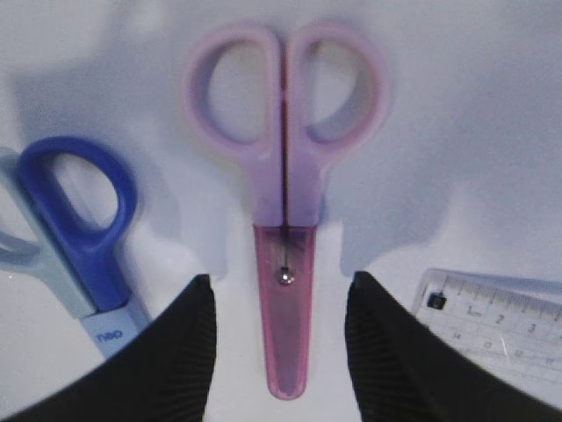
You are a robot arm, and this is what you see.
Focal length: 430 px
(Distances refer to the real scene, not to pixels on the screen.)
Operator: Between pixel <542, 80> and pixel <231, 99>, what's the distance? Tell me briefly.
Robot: About 8.1 centimeters apart.
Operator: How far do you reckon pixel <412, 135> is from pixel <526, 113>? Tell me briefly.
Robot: Best guess: 3.0 centimeters.
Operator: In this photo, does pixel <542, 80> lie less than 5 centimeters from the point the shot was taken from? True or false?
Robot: False.
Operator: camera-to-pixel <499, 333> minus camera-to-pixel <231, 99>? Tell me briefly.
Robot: by 2.7 centimeters
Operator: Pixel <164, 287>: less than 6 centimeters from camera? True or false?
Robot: False.
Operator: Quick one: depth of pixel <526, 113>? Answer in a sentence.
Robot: That's 11.5 centimeters.
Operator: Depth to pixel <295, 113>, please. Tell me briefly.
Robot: About 11.6 centimeters from the camera.
